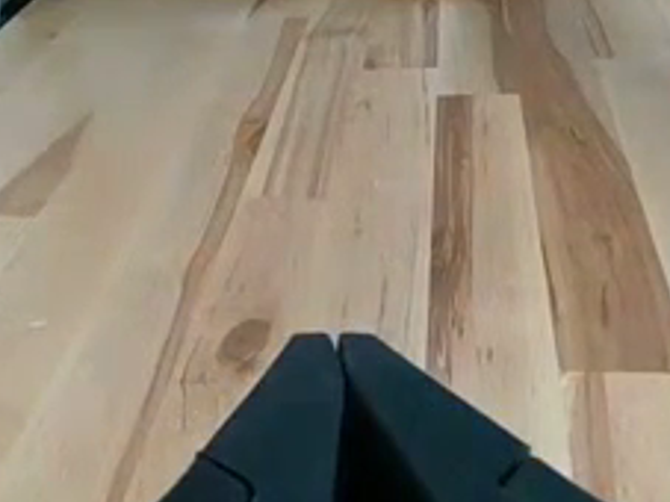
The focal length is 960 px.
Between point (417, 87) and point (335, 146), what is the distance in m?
0.083

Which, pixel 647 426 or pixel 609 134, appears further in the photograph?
pixel 609 134

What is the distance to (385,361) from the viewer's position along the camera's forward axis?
0.324 ft

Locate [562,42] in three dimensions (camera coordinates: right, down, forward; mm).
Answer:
(135, -126, 584)

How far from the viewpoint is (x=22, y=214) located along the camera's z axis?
440mm

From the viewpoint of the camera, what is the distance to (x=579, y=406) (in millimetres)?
317

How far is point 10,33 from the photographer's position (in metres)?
0.664

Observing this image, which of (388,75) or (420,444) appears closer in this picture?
(420,444)

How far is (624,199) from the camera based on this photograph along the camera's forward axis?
0.425 meters

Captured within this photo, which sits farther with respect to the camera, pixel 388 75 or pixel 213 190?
pixel 388 75

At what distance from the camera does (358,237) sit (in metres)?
0.409

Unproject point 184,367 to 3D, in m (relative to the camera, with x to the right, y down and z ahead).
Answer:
(-0.054, 0.041, 0.341)

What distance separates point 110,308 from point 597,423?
0.184m

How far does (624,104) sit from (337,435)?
1.510 ft

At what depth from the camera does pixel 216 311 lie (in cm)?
36.8

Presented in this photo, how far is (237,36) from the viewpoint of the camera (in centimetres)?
62.9

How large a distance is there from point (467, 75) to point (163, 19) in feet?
0.781

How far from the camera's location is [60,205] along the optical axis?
44.4 centimetres

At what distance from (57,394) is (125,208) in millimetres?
131

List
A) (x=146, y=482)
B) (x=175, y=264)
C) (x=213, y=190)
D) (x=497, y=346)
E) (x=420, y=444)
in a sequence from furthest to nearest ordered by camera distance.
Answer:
(x=213, y=190) > (x=175, y=264) > (x=497, y=346) > (x=146, y=482) > (x=420, y=444)

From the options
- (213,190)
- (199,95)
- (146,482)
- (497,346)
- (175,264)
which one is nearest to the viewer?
(146,482)

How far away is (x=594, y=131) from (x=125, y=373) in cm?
26.8

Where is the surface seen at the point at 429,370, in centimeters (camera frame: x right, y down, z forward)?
(3.1, 4.1, 33.5)
